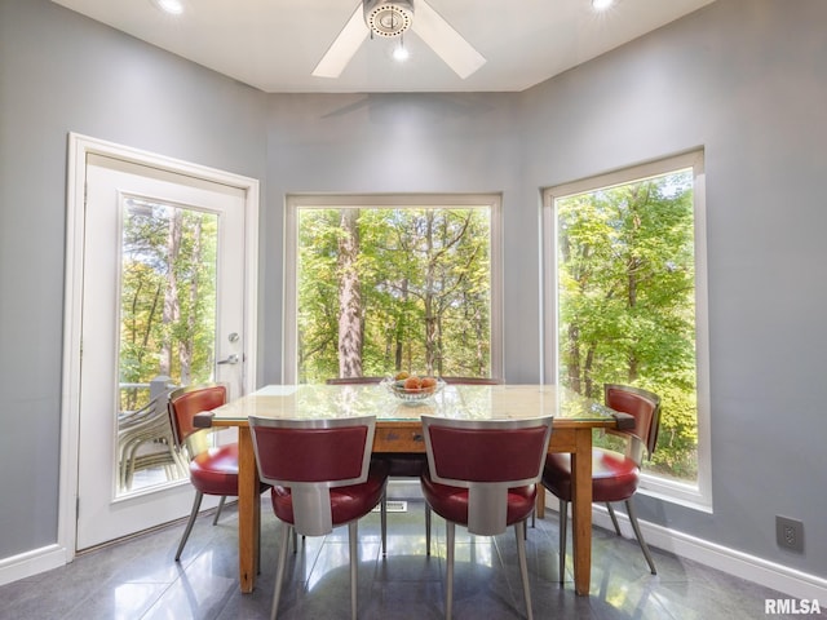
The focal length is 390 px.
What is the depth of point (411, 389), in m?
1.90
